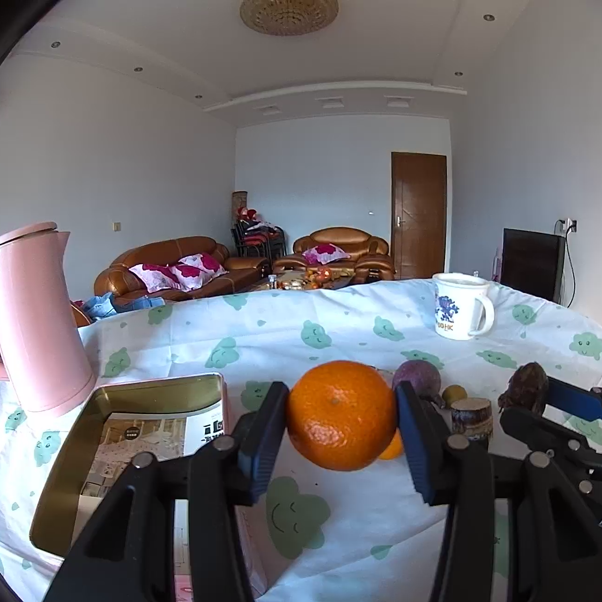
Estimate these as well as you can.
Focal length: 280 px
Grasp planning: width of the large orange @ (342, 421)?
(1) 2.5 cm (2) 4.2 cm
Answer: (2) 4.2 cm
